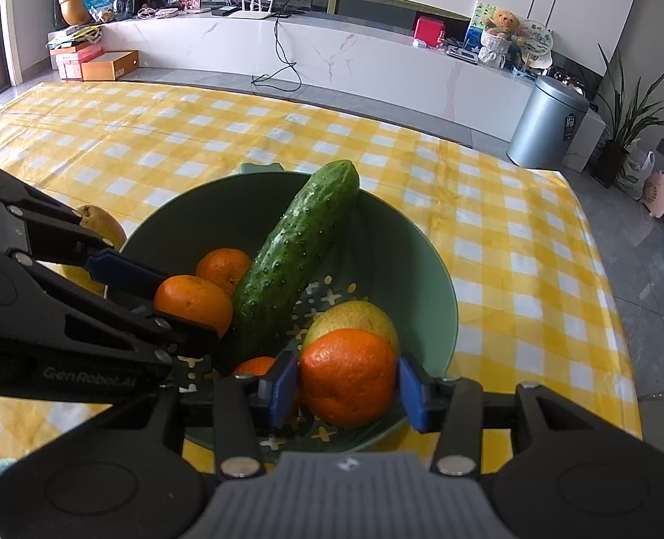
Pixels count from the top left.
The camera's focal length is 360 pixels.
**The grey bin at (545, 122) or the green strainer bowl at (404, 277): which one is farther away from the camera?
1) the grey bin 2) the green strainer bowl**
1) the grey bin

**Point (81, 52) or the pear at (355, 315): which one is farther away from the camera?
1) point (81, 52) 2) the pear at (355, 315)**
1) point (81, 52)

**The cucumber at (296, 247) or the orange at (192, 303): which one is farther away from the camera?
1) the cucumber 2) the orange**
1) the cucumber

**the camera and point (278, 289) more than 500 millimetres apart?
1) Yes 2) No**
2) No

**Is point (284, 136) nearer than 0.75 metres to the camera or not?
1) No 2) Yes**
2) Yes

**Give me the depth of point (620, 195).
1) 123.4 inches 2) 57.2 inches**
2) 57.2 inches

